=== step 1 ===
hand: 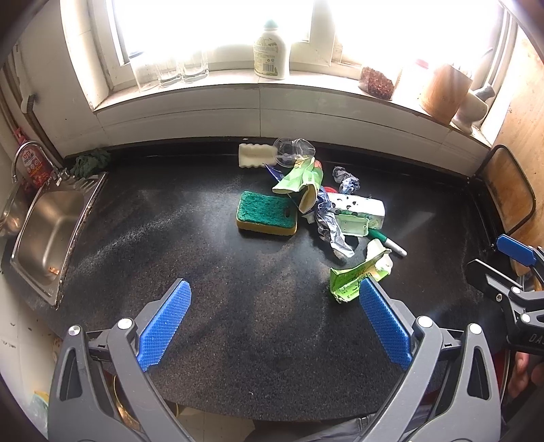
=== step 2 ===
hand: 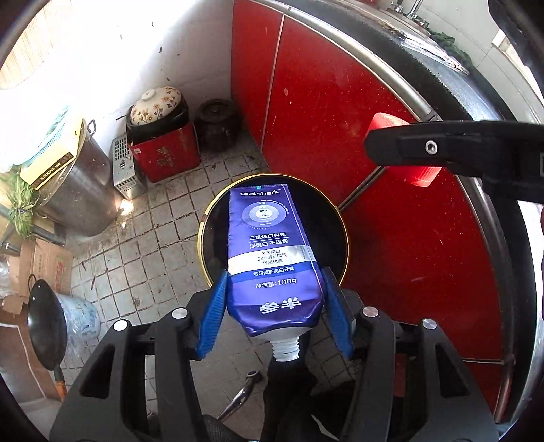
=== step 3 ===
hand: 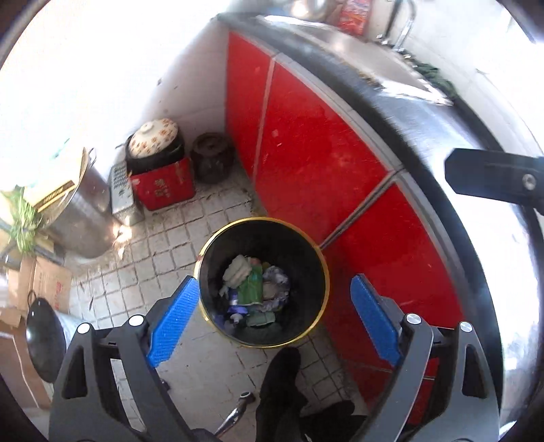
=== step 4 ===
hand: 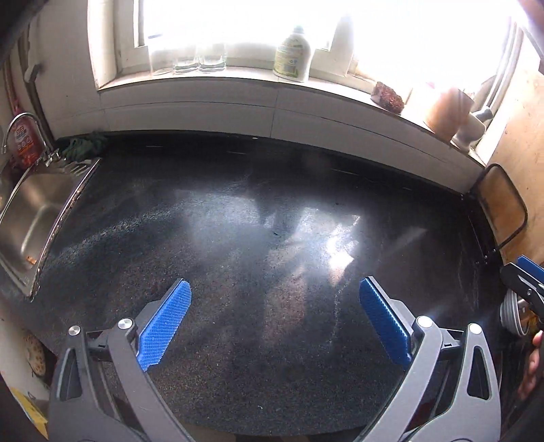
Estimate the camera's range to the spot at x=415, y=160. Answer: 43cm.
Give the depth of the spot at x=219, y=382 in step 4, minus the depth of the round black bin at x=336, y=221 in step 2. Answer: -16cm.
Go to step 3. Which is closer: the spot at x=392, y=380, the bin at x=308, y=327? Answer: The spot at x=392, y=380.
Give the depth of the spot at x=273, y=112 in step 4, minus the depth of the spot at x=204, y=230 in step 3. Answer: -53cm.
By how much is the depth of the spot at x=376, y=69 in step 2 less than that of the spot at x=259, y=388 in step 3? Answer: 43cm.
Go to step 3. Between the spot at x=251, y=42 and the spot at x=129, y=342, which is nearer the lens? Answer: The spot at x=129, y=342.
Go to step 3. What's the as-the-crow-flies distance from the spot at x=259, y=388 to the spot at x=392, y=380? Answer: 87cm.
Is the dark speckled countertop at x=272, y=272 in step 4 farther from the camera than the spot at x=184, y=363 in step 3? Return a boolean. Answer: False
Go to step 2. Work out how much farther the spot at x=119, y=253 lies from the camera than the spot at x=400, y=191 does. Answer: 45cm.
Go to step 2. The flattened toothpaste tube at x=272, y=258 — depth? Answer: 12cm.
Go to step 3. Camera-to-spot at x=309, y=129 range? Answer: 40cm.
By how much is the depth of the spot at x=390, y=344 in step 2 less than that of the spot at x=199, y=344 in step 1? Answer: 21cm.
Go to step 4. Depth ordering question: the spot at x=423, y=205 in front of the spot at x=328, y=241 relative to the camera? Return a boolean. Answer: False
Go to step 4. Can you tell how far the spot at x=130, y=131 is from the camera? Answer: 41cm.
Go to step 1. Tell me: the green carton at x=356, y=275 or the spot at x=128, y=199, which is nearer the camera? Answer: The green carton at x=356, y=275.
